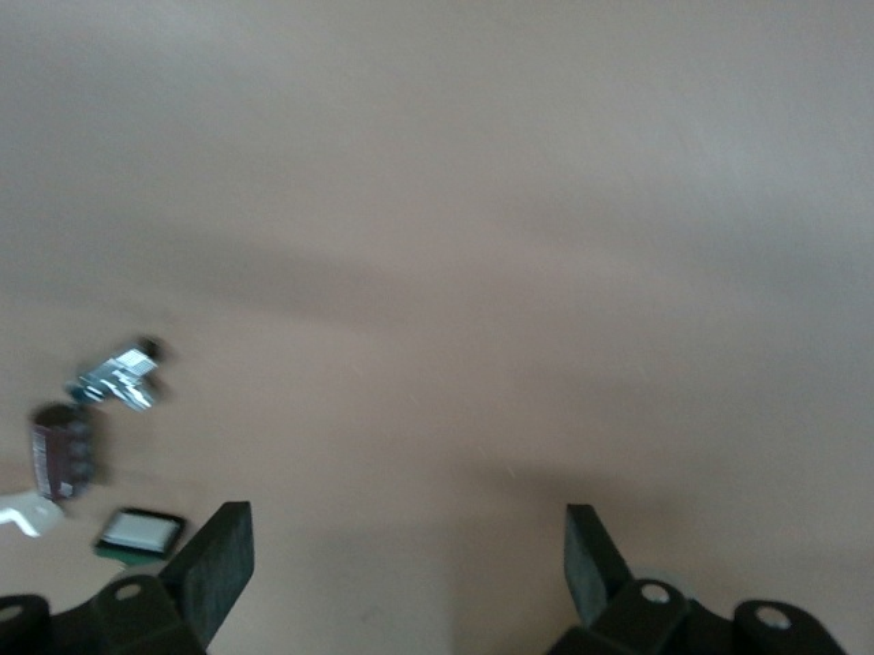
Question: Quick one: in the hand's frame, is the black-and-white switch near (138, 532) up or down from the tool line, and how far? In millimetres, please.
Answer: It's 97 millimetres down.

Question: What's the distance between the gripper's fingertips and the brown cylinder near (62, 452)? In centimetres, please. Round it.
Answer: I'd put it at 30 centimetres.

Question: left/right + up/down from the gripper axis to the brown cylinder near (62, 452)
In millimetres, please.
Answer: It's 237 millimetres left and 31 millimetres down in the gripper's frame.

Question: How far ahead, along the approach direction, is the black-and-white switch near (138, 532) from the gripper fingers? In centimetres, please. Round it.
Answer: 20 centimetres from the fingertips.

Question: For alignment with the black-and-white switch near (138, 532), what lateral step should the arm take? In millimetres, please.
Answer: About 205 millimetres left.

